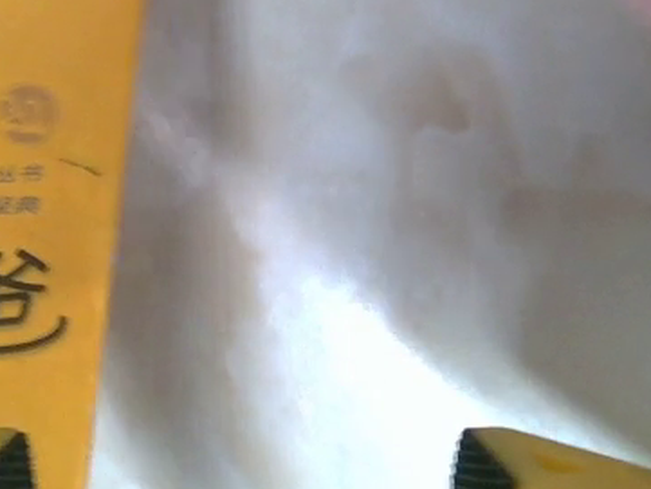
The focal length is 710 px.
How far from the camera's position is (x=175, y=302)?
0.149m

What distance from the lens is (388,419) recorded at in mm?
128

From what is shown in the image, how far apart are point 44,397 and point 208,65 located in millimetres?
69

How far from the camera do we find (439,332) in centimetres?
12.1

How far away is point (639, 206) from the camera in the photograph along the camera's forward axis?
10.3cm

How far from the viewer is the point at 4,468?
0.271 ft

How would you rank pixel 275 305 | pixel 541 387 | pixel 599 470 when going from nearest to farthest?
pixel 599 470
pixel 541 387
pixel 275 305

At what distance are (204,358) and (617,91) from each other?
0.092m

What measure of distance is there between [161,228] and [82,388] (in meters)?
0.041

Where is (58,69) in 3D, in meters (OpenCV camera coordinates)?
(-0.046, -0.030, 0.117)

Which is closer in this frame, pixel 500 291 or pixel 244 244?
pixel 500 291

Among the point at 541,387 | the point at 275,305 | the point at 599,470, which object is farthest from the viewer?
the point at 275,305

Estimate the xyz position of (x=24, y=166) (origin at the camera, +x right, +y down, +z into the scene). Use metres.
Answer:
(-0.051, -0.013, 0.115)

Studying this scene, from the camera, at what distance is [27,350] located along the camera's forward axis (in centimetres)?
11.6

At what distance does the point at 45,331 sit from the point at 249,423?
0.153ft

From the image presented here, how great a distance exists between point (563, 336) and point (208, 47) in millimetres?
82

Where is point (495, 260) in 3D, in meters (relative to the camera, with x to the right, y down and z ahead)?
(0.026, 0.002, 0.114)

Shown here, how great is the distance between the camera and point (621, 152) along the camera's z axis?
4.05 inches

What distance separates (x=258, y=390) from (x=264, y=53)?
0.065 meters

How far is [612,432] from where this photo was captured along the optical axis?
0.110 meters

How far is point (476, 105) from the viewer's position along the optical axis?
11.2 centimetres

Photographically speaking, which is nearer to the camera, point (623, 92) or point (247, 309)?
point (623, 92)

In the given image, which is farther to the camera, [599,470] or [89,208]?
[89,208]
